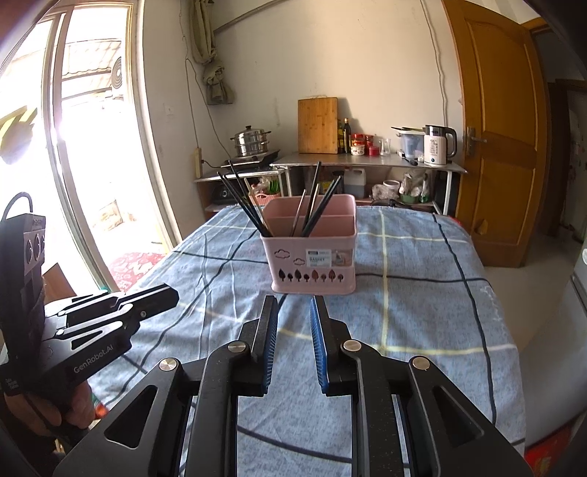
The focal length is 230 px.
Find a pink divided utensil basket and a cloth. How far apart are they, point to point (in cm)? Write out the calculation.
Pink divided utensil basket: at (316, 264), depth ~ 35.0 cm
Cloth: at (422, 297), depth ~ 32.1 cm
Difference in the image plane ~ 18.6 cm
Depth difference = 35.0 - 32.1 = 2.9 cm
Total distance = sqrt(difference in the image plane**2 + depth difference**2) = sqrt(18.6**2 + 2.9**2) = 18.8 cm
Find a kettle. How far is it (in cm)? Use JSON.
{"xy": [435, 134], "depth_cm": 94.3}
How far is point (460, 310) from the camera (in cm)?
27.6
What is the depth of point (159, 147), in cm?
120.9
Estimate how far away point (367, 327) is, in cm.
29.6
